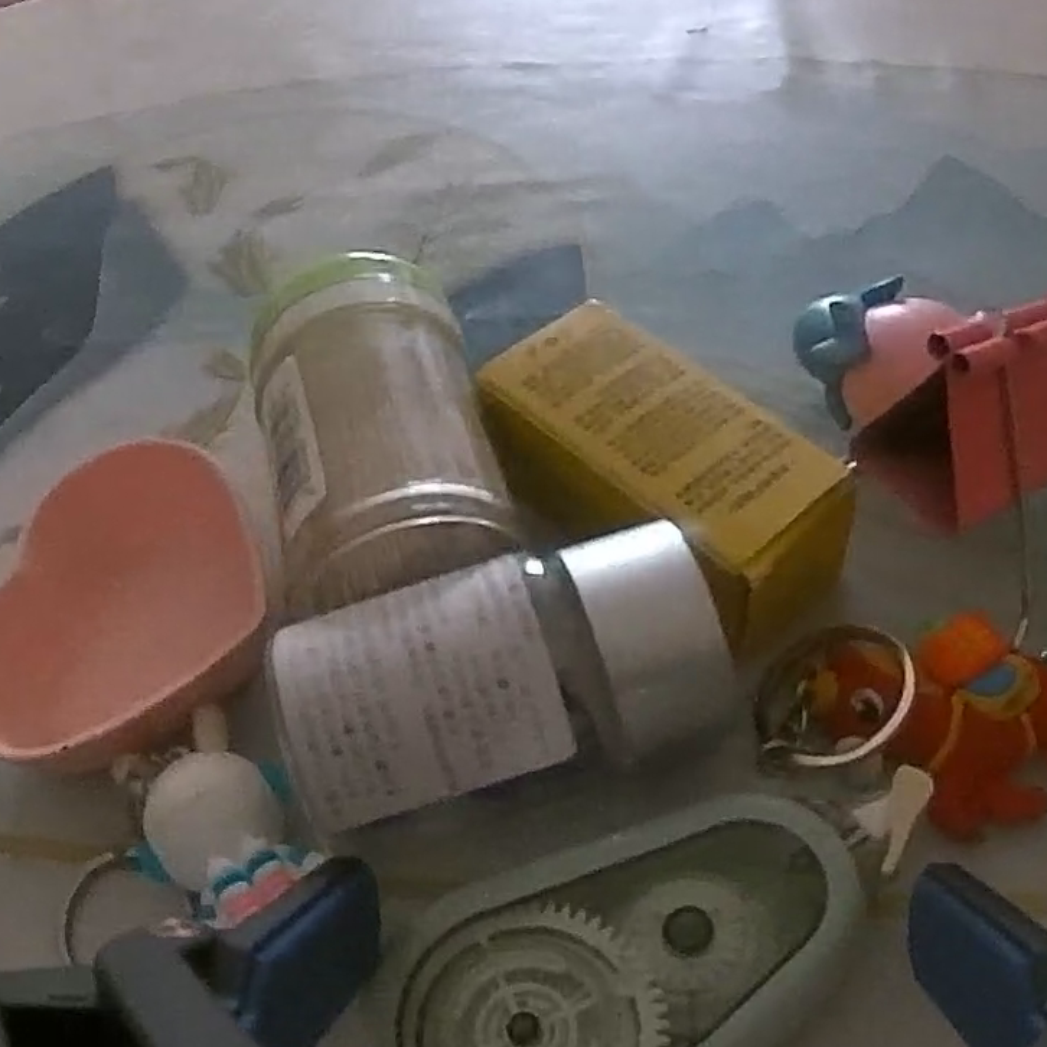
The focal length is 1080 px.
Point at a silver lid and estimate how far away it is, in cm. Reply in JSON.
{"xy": [645, 599], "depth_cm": 15.9}
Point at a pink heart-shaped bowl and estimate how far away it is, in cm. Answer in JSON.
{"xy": [124, 617], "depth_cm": 19.0}
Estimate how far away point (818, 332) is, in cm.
21.3
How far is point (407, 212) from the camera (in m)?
0.29
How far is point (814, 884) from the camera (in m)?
0.16
